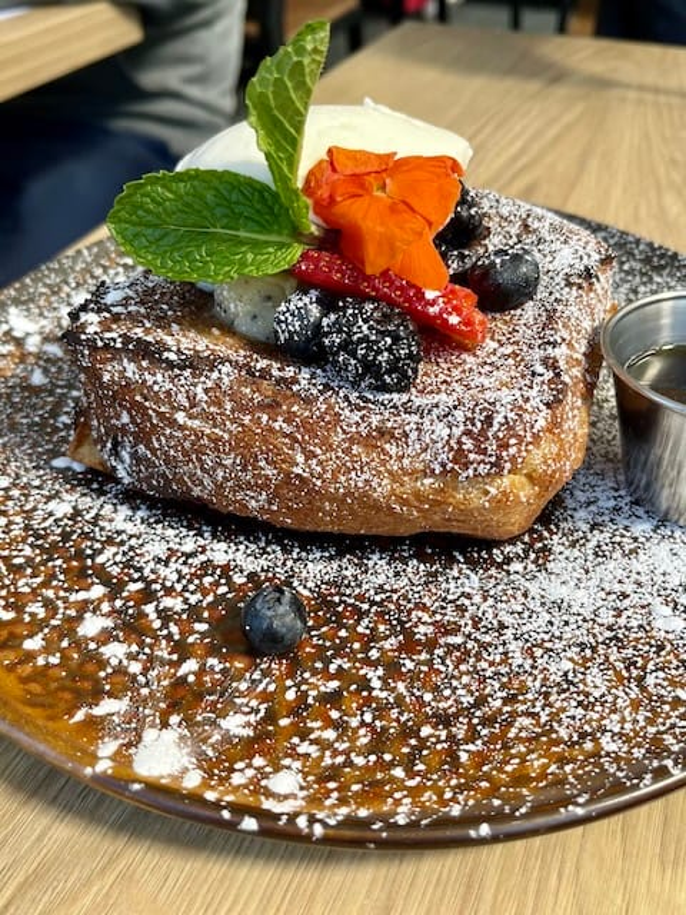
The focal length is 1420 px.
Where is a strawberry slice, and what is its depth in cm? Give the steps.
Location: (399, 295)
Opposite edges: (297, 260), (486, 326)
Size in pixels = √((486 − 297)² + (326 − 260)²) = 200 px
Real size ≈ 4.3 cm
Depth = focal length × real size ÷ size in pixels = 1420 × 4.3 ÷ 200 = 30.5 cm
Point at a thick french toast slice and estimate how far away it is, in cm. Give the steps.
Location: (345, 432)
Opposite edges: (79, 419), (593, 385)
Size in pixels = √((593 − 79)² + (419 − 385)²) = 515 px
Real size ≈ 11.2 cm
Depth = focal length × real size ÷ size in pixels = 1420 × 11.2 ÷ 515 = 30.9 cm
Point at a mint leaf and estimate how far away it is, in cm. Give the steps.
Location: (287, 110)
Opposite edges: (297, 226), (303, 26)
Size in pixels = √((303 − 297)² + (226 − 26)²) = 200 px
Real size ≈ 4.2 cm
Depth = focal length × real size ÷ size in pixels = 1420 × 4.2 ÷ 200 = 29.8 cm
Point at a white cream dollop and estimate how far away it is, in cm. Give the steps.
Location: (332, 133)
Opposite edges: (180, 162), (463, 139)
Size in pixels = √((463 − 180)² + (162 − 139)²) = 284 px
Real size ≈ 6.6 cm
Depth = focal length × real size ÷ size in pixels = 1420 × 6.6 ÷ 284 = 33.0 cm
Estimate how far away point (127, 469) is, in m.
0.322
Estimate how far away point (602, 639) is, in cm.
28.1
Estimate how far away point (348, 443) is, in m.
0.302
